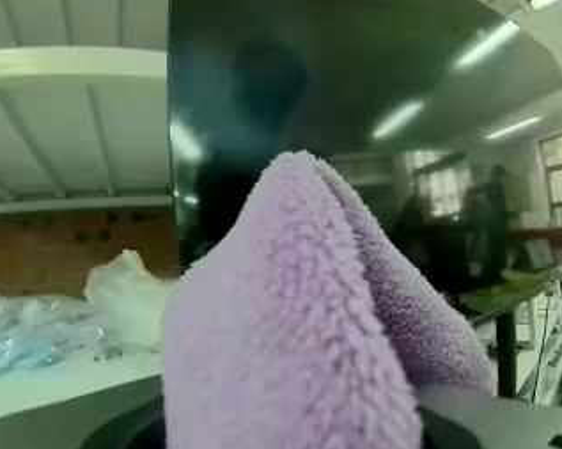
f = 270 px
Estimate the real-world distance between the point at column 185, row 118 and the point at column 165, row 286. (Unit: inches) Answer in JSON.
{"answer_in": 11}
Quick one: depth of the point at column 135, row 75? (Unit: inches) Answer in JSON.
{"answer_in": 13}
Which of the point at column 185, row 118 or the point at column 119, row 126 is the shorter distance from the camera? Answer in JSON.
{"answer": "point at column 185, row 118"}
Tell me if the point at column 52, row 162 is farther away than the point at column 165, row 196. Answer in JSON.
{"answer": false}
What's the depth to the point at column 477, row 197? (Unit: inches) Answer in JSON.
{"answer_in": 14}
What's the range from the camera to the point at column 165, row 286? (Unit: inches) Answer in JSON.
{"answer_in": 16}
